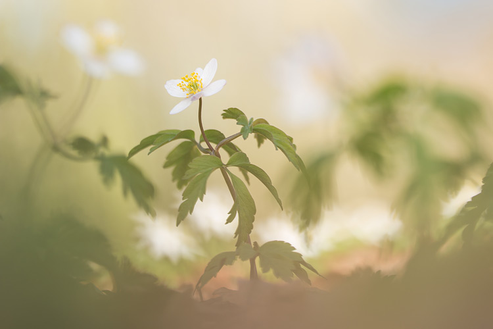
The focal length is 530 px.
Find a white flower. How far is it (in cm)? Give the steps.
Location: (101, 50)
Edge pixels: (62, 30), (142, 70)
Size in pixels = √((142 − 62)² + (70 − 30)²) = 89 px
Physical size ≈ 4.0 cm
Depth = focal length × physical size / size in pixels = 530 × 4.0 / 89 = 23.8 cm
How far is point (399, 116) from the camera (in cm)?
19.1
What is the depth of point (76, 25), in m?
0.235
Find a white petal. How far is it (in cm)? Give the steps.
Location: (125, 62)
Edge pixels: (108, 54), (143, 68)
Size in pixels = √((143 − 108)² + (68 − 54)²) = 38 px
Physical size ≈ 1.7 cm
Depth = focal length × physical size / size in pixels = 530 × 1.7 / 38 = 23.7 cm
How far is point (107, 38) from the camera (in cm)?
23.4
